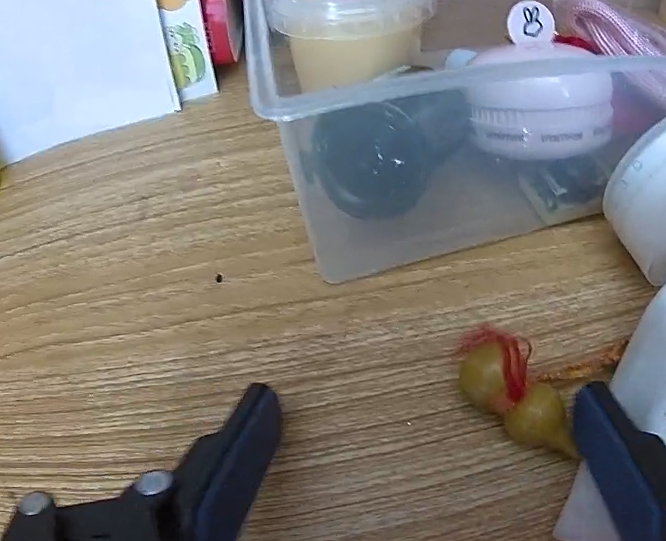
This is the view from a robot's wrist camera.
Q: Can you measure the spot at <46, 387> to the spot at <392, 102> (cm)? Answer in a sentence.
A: The spot at <392, 102> lies at a distance from the spot at <46, 387> of about 15.0 cm.
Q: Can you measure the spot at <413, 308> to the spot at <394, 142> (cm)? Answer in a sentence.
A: The spot at <394, 142> lies at a distance from the spot at <413, 308> of about 5.8 cm.
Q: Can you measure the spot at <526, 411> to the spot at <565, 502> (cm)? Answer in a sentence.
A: The spot at <565, 502> lies at a distance from the spot at <526, 411> of about 2.9 cm.
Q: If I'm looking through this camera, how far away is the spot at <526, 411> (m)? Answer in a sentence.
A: From the viewpoint of this photo, the spot at <526, 411> is 0.106 m away.
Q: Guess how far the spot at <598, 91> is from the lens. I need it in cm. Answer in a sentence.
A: The estimated depth of the spot at <598, 91> from the camera is 10.3 cm.
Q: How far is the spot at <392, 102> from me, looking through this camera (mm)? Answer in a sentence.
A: From the viewpoint of this photo, the spot at <392, 102> is 98 mm away.
